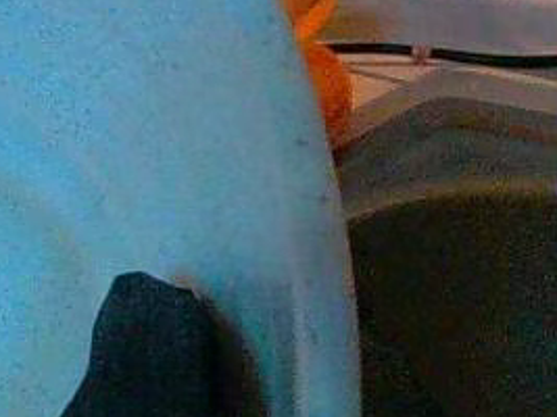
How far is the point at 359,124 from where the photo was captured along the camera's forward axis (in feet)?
1.327

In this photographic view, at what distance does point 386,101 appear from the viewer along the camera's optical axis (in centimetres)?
42.4

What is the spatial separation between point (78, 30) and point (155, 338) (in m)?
0.045

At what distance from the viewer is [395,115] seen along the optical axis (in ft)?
1.329

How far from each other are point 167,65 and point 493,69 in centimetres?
37.2

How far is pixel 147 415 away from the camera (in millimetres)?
68

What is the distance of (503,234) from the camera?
13.63 inches

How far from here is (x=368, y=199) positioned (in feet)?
1.149

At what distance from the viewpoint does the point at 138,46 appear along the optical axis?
0.309 ft

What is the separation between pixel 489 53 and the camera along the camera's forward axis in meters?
0.443

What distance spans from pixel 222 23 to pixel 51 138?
0.054 metres

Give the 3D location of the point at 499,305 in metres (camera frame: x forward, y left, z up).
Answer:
(0.353, -0.088, -0.040)

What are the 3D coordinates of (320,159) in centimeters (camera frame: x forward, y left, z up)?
(6.5, -0.3, 0.4)

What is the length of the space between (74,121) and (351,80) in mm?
345

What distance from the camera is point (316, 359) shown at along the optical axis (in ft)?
0.202

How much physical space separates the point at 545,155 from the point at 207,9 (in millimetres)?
309

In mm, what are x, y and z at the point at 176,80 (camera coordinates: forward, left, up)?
(89, 11, 14)
